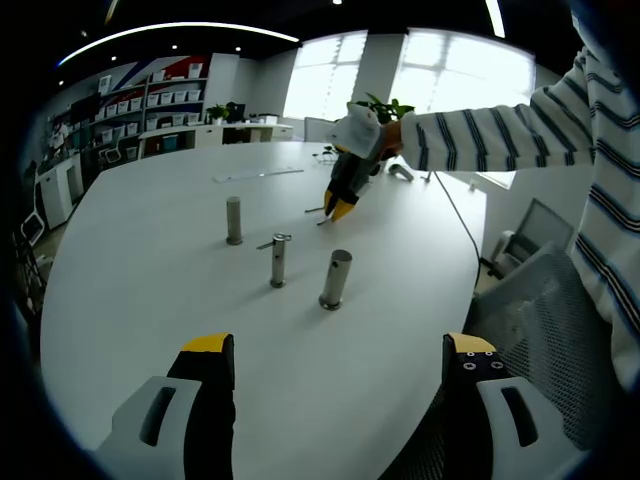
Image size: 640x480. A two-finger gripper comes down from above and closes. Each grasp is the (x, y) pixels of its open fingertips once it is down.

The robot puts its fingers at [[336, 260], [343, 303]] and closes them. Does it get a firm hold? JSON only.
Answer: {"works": true}

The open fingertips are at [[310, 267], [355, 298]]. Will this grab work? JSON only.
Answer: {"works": true}

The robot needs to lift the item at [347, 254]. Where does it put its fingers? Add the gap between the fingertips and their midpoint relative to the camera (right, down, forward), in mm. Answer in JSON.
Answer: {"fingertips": [[314, 281], [354, 278]], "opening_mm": 43, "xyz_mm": [1, 34, 209]}

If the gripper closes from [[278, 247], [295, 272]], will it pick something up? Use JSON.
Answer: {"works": true}

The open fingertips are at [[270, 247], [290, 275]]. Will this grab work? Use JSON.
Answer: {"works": true}

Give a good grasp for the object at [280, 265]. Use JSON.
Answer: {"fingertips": [[239, 271], [302, 254]]}

